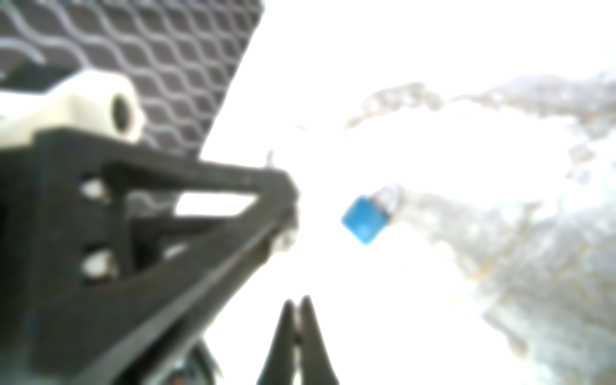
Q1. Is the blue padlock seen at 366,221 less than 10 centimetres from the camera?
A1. No

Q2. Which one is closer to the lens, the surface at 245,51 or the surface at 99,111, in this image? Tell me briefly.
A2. The surface at 99,111, it seems.

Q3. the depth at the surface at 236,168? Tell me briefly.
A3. 8.7 centimetres or so.

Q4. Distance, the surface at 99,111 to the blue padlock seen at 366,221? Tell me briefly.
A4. About 20.9 centimetres apart.

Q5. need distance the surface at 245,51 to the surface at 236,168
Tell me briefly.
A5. roughly 66.3 centimetres

